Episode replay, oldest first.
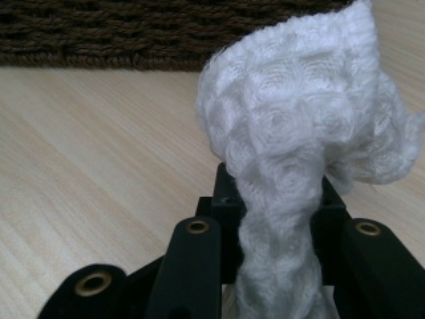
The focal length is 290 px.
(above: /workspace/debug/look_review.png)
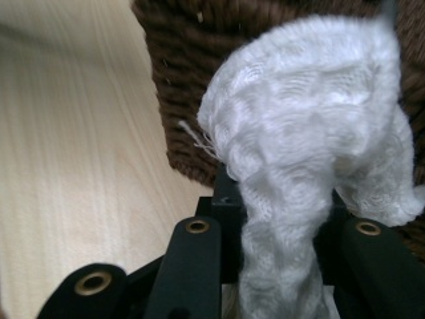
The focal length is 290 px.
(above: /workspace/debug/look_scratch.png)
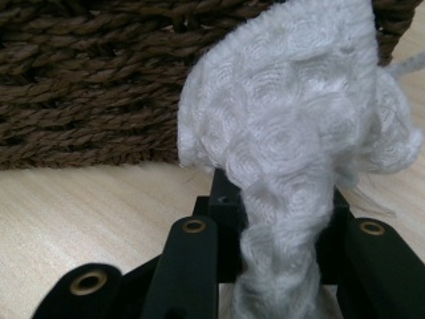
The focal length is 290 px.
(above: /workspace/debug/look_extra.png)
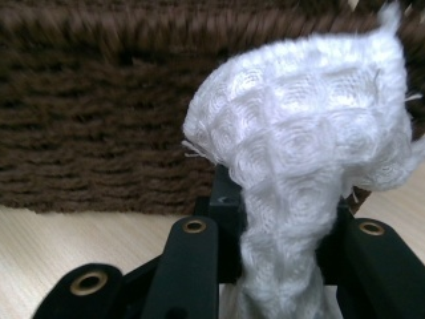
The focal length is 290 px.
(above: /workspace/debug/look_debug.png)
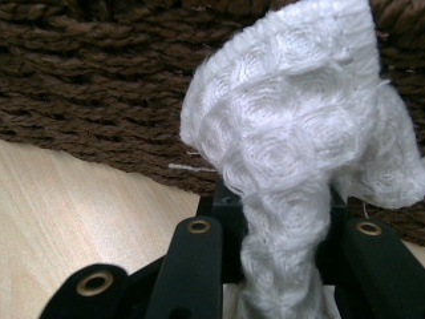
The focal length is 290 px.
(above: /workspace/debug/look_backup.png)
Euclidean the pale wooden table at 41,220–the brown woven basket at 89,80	103 millimetres.
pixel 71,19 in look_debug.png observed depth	77 millimetres.
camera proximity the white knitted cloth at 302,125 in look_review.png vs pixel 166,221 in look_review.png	The white knitted cloth at 302,125 in look_review.png.
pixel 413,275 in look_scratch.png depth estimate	52 millimetres.
